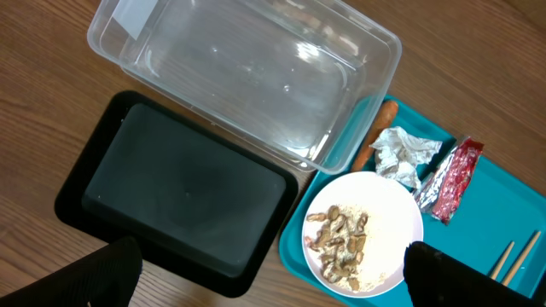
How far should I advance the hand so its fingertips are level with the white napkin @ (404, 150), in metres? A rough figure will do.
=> The white napkin @ (404, 150): 0.28m.
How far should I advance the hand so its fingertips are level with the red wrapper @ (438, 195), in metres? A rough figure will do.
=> The red wrapper @ (438, 195): 0.27m.
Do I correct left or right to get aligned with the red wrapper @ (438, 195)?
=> Hmm, right.
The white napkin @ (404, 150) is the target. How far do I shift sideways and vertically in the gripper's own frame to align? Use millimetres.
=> Shift 184mm to the right and 94mm down.
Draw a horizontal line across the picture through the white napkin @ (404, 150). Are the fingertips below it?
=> Yes.
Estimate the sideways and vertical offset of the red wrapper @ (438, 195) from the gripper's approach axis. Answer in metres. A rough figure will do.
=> You'd move 0.24m to the right and 0.16m down.
